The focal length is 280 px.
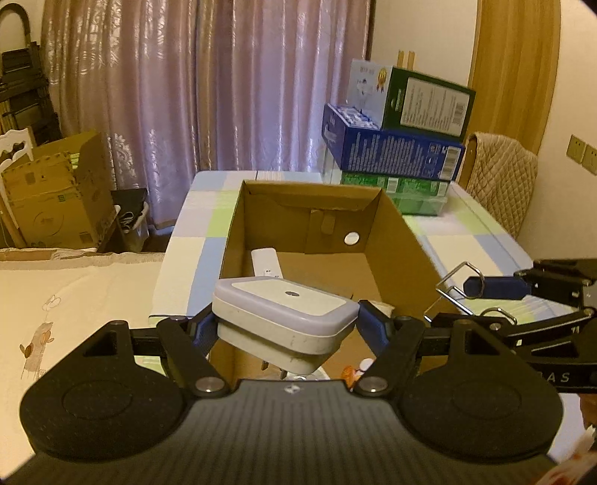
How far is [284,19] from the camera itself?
1.077m

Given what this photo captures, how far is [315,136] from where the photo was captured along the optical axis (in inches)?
58.04

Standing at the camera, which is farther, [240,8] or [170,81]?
[170,81]

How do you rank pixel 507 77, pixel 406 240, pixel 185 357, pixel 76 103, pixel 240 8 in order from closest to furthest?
pixel 185 357, pixel 406 240, pixel 507 77, pixel 240 8, pixel 76 103

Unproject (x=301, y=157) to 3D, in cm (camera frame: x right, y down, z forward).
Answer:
(4.9, -44.8, 154.4)

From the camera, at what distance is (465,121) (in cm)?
46.4

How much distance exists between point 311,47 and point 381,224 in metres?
1.212

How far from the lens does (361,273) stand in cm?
43.7

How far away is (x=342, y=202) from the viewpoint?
40.9 cm

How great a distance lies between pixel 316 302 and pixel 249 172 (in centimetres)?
62.7

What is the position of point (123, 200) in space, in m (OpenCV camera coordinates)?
(-0.955, -0.201, 1.361)

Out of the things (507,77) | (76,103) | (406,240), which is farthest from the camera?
(76,103)

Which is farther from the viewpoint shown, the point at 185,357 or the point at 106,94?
the point at 106,94

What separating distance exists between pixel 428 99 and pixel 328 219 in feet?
1.020

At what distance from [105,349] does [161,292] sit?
32.8 cm

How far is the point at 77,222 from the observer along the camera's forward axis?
80.1cm

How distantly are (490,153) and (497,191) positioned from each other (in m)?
0.154

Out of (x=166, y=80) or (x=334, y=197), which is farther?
(x=166, y=80)

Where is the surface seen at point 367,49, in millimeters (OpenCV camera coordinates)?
(393, -986, 1189)

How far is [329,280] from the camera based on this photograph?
42.0 centimetres

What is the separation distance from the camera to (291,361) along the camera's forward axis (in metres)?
0.108

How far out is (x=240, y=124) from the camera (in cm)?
139.7

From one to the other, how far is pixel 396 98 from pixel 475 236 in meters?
0.370
